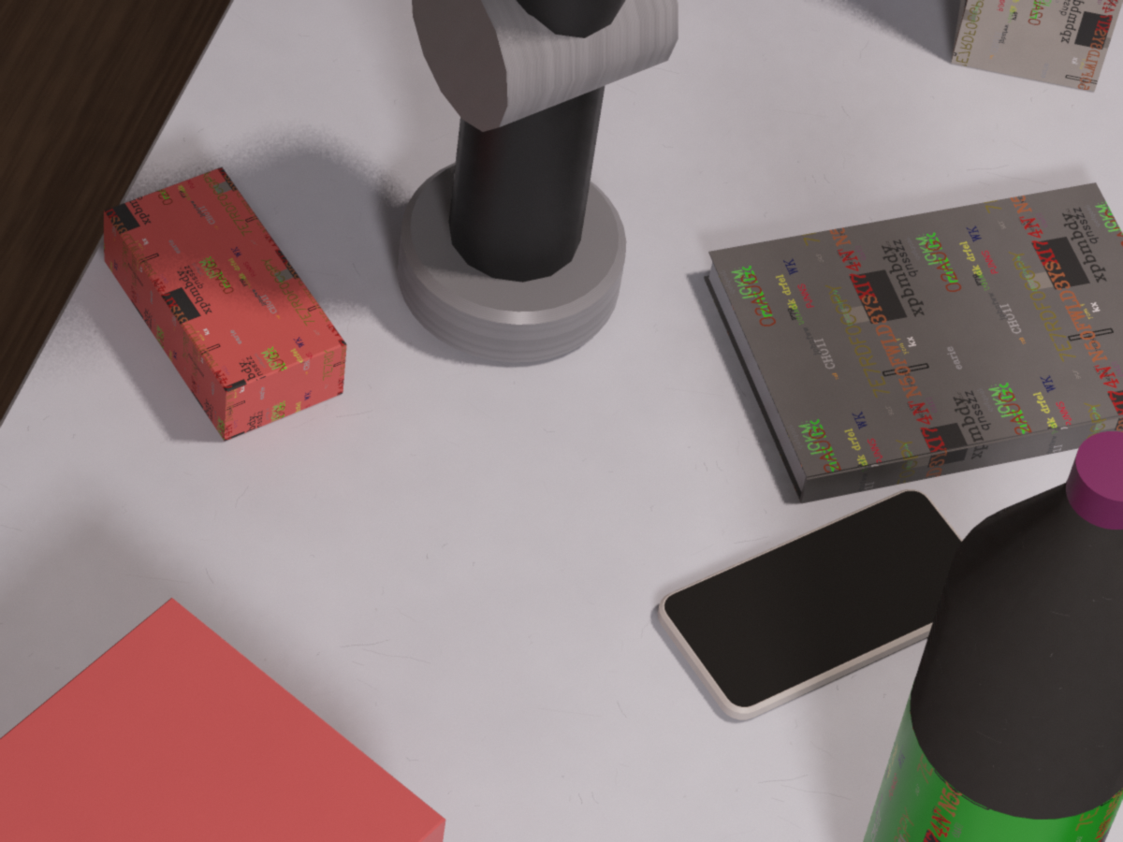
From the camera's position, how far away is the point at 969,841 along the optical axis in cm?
131.5

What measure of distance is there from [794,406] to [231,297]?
0.254 m

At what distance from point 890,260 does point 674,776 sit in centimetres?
29.5

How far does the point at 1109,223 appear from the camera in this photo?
1664mm

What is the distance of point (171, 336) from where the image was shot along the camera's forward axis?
5.140 ft

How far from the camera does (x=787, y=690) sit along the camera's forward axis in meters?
1.496

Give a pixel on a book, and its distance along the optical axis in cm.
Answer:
(931, 339), 160.9 cm

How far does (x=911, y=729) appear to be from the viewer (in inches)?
51.78

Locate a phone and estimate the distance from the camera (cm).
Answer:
(814, 604), 152.4 cm

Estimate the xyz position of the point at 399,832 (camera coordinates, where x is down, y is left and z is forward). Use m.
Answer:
(0.156, 0.061, 1.340)

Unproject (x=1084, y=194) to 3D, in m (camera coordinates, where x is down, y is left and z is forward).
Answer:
(-0.107, -0.247, 1.673)

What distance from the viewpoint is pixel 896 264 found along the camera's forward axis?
5.363 ft

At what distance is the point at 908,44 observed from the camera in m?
1.749

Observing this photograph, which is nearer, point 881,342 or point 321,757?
point 321,757

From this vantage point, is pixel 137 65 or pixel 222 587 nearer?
pixel 222 587

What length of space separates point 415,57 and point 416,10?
0.213 m

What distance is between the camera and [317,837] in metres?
1.335

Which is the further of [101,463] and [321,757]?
[101,463]

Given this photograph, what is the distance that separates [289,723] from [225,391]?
0.214 metres
